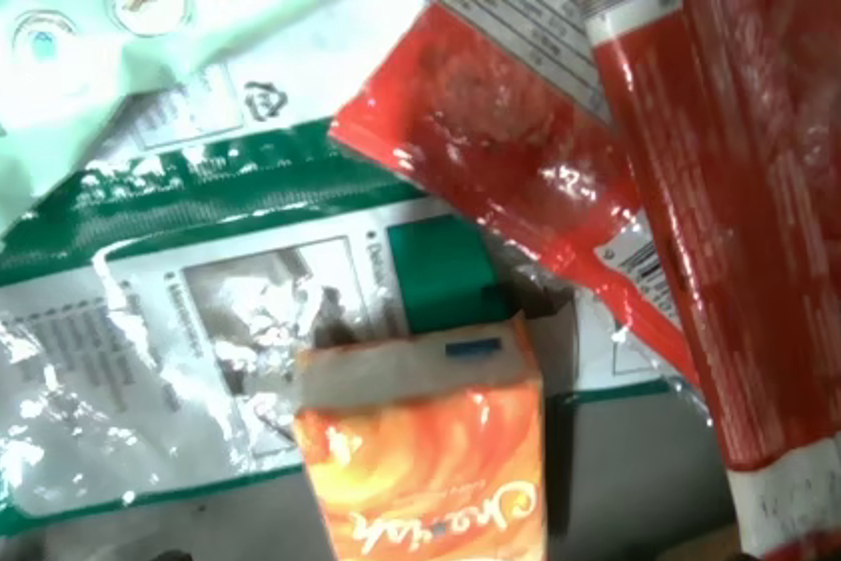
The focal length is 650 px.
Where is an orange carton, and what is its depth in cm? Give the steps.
Location: (420, 416)
Edges: (317, 490), (542, 456)
Apparent size = sqrt((542 - 317)**2 + (490 - 456)**2) = 228 px
True size ~ 4.7 cm
Distance from the camera = focal length * true size / apparent size = 650 * 4.7 / 228 = 13.4 cm
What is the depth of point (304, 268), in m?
0.15
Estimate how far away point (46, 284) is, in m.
0.14
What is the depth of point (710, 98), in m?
0.10
